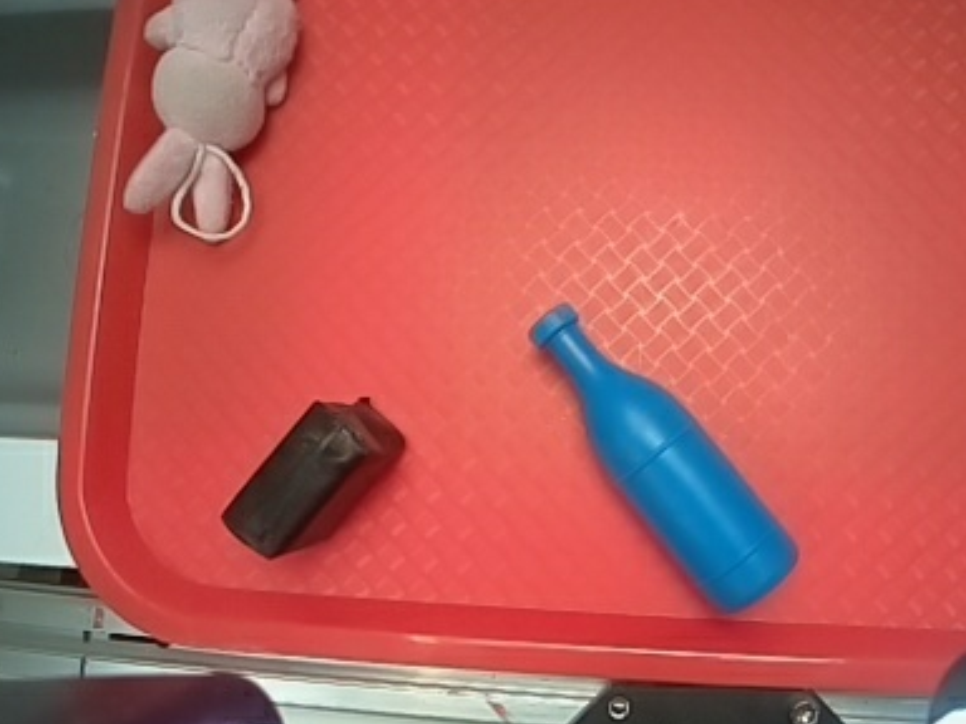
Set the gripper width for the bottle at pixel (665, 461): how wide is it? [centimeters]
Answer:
roughly 3.3 cm
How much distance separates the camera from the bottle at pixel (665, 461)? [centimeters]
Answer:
Its depth is about 26.8 cm.
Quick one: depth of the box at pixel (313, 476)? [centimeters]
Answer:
Maybe 25.2 cm.
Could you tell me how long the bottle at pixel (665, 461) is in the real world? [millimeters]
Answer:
Around 118 mm, longest side.
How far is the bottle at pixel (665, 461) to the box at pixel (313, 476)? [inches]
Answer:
Roughly 4.3 in in a straight line.
